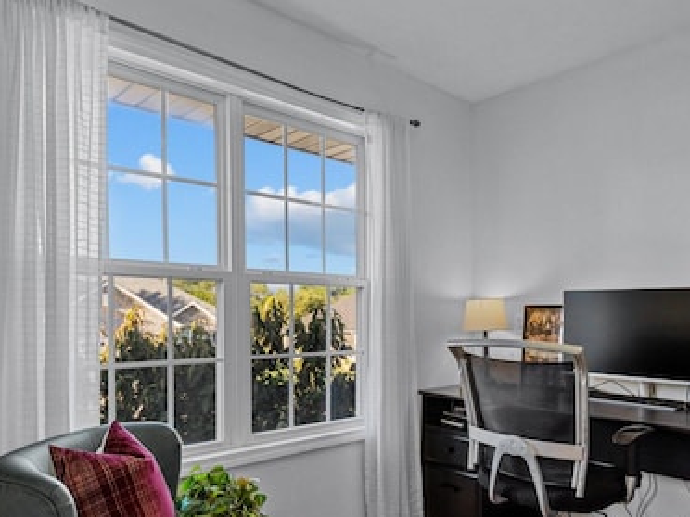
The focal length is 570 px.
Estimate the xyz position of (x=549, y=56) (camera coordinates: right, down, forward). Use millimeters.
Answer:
(1113, -1081, 3076)

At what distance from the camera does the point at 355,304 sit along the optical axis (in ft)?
10.3

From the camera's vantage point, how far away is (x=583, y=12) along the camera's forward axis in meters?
2.63

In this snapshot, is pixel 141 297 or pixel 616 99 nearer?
pixel 141 297

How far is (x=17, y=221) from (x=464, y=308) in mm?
2391

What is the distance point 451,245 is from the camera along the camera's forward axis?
3.53 m

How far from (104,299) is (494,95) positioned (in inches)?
102

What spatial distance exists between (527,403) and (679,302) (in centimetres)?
101

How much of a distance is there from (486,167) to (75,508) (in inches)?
117

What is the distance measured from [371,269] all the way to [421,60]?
3.87 ft

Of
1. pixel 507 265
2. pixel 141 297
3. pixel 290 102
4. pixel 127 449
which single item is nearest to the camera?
pixel 127 449

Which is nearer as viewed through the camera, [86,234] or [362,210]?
[86,234]

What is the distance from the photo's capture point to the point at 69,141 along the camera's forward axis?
2.07 meters

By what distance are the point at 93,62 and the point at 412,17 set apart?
4.62 feet

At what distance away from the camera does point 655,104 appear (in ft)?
9.34

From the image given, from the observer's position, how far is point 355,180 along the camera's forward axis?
320 cm

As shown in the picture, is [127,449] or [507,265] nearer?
[127,449]

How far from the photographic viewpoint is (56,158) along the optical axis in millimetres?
2038

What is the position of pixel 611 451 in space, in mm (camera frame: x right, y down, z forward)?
(1222, 884, 2452)

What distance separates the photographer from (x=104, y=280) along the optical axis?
2.30 metres

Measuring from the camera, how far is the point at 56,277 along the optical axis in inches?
78.3

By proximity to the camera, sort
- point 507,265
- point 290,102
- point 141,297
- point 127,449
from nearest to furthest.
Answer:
point 127,449, point 141,297, point 290,102, point 507,265

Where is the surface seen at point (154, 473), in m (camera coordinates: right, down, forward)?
(-0.58, 0.67, 1.77)
